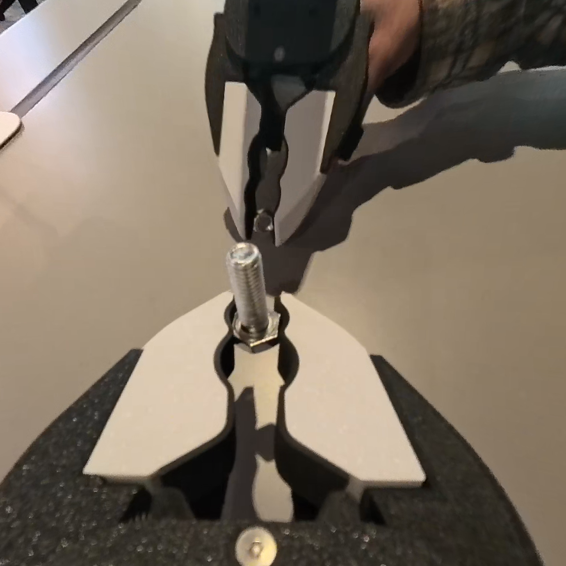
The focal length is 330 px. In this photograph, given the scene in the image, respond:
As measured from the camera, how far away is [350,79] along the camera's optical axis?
0.638 feet

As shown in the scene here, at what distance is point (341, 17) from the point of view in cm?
18.6

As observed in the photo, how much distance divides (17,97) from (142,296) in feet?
1.17

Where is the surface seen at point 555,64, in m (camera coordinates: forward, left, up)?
(0.284, -0.199, 0.156)

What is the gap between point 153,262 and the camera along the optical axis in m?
0.24

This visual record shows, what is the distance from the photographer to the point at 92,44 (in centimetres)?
46.8

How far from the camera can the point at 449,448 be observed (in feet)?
0.23

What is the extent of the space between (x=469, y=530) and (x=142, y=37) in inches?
23.31

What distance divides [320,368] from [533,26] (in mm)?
291

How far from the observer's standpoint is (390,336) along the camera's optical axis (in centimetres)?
20.2

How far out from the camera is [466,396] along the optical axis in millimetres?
179

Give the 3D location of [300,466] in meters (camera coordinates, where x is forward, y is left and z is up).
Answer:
(0.067, -0.003, -0.040)

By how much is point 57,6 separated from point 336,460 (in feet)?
2.53

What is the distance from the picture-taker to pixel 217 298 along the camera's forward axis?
0.386ft

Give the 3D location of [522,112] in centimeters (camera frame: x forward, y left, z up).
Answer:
(32.6, -20.5, 14.2)

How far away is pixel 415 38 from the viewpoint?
23.7cm
